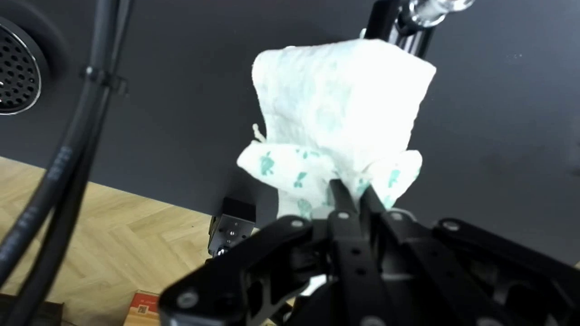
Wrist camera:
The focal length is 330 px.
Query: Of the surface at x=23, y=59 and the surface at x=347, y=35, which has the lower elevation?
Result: It's the surface at x=347, y=35.
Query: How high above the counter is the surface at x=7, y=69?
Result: It's 3.3 centimeters up.
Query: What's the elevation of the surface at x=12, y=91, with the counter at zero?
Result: It's 3.2 centimeters up.
